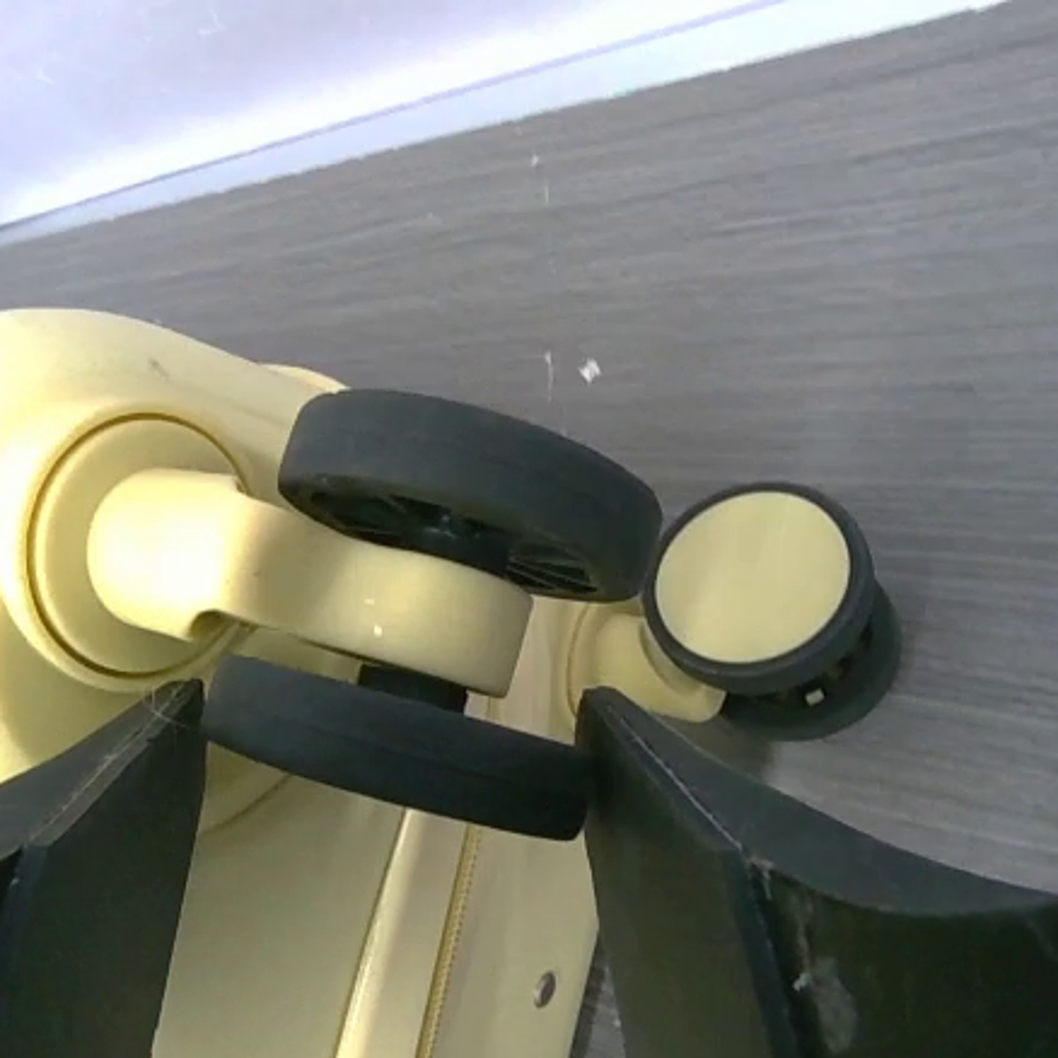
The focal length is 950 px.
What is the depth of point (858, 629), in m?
0.219
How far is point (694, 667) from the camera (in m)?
0.234
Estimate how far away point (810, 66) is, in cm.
29.9
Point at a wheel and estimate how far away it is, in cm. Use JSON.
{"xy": [462, 496], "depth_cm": 10.4}
